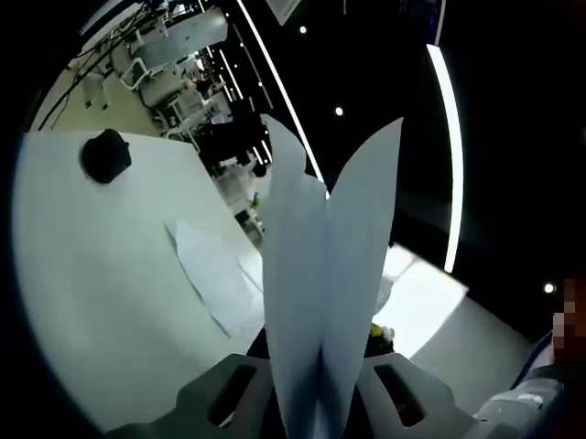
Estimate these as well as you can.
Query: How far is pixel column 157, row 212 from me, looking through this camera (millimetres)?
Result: Roughly 229 mm
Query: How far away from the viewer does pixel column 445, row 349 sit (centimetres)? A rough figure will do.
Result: Roughly 149 cm
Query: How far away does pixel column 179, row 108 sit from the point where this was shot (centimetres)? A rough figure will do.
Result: Roughly 231 cm
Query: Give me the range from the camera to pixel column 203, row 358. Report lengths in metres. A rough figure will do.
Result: Roughly 0.14 m
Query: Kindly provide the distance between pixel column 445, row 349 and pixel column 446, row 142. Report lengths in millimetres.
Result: Roughly 2514 mm
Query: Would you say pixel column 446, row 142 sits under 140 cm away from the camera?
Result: No
